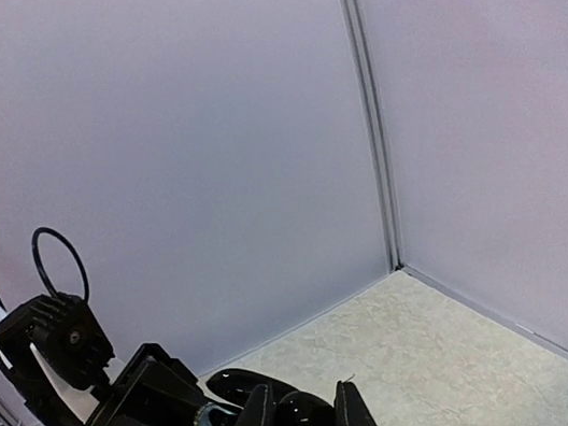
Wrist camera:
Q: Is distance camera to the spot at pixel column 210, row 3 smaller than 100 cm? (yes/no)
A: Yes
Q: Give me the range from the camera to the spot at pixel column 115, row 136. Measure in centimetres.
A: 57.4
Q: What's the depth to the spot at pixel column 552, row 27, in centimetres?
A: 35.3
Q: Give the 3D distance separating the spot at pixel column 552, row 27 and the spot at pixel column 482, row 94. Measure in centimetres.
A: 17.2
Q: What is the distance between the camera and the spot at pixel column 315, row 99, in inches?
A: 28.2
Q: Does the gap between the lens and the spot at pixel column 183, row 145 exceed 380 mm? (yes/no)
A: Yes
